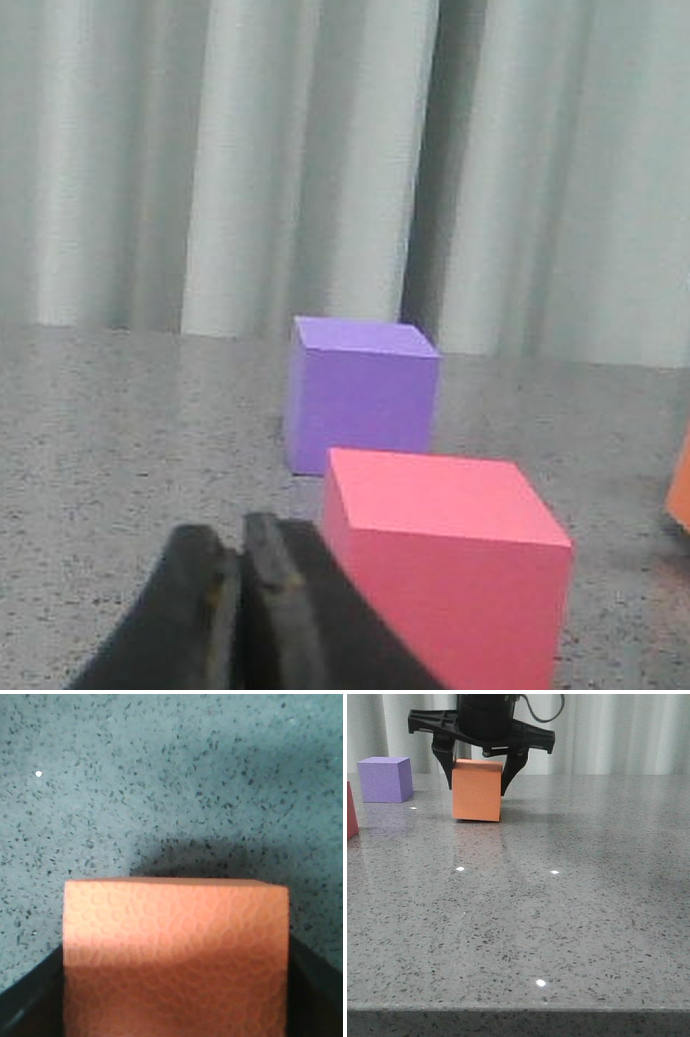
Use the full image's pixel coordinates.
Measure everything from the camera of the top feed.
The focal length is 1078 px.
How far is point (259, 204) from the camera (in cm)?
71.4
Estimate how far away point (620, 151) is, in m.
0.733
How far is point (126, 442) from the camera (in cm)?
51.1
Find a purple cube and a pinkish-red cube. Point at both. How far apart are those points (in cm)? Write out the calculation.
Purple cube: pixel (362, 395), depth ≈ 47.8 cm
Pinkish-red cube: pixel (450, 582), depth ≈ 29.1 cm
Difference across the image ≈ 4.2 cm
Depth difference = 47.8 - 29.1 = 18.7 cm
Total distance = √(difference across the image² + depth difference²) = √(4.2² + 18.7²) = 19.2 cm
